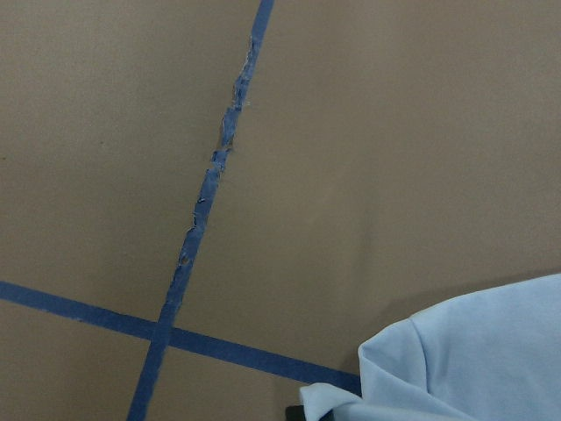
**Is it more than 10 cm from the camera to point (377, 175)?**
yes

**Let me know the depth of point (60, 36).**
29.9 cm

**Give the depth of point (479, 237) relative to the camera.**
22.7 cm

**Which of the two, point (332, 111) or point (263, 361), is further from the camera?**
point (332, 111)

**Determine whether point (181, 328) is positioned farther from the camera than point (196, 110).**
no

